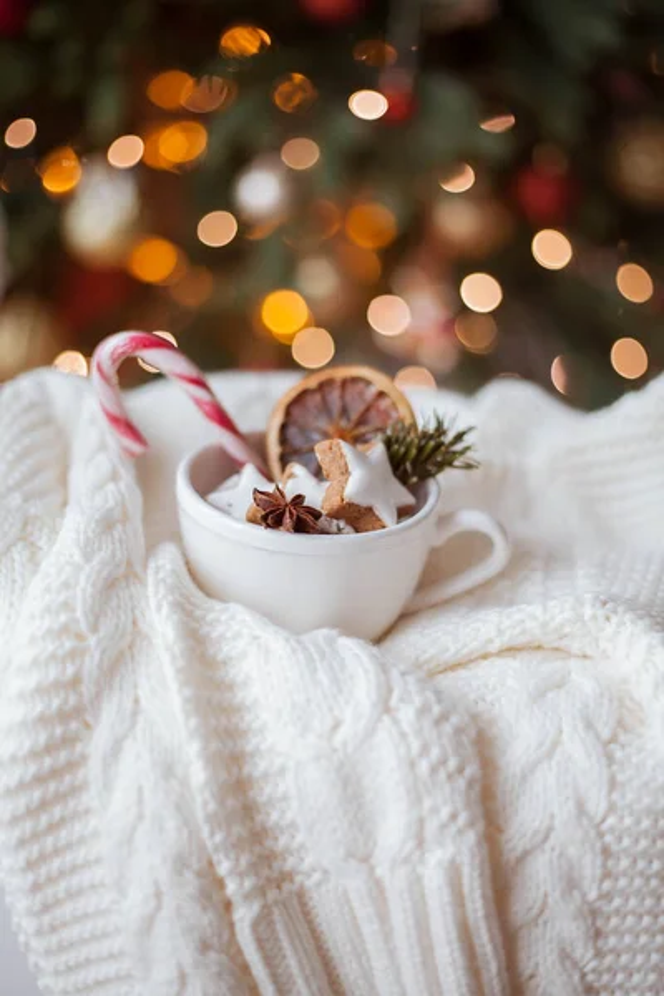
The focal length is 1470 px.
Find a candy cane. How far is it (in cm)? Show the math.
Location: (173, 371)
Opposite edges: (95, 351), (266, 472)
Size in pixels = sqrt((266 - 95)^2 + (472 - 351)^2) = 209 px
Actual size: about 8.7 cm
Distance from the camera = focal length * actual size / size in pixels = 1470 * 8.7 / 209 = 61.2 cm
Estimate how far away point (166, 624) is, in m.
0.517
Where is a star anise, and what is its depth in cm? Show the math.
Location: (286, 512)
Opposite edges: (254, 498), (317, 525)
Size in pixels = sqrt((317 - 254)^2 + (525 - 498)^2) = 69 px
Actual size: about 2.5 cm
Distance from the camera = focal length * actual size / size in pixels = 1470 * 2.5 / 69 = 53.3 cm
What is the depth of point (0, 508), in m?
0.564
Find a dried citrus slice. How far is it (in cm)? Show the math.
Location: (332, 414)
Opposite edges: (266, 442), (397, 387)
Size in pixels = sqrt((397 - 266)^2 + (442 - 387)^2) = 142 px
Actual size: about 6.0 cm
Distance from the camera = focal length * actual size / size in pixels = 1470 * 6.0 / 142 = 62.1 cm
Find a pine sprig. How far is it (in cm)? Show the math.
Location: (427, 450)
Opposite edges: (387, 452), (472, 449)
Size in pixels = sqrt((472 - 387)^2 + (452 - 449)^2) = 85 px
Actual size: about 3.4 cm
Distance from the camera = focal length * actual size / size in pixels = 1470 * 3.4 / 85 = 58.8 cm
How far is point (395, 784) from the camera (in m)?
0.488
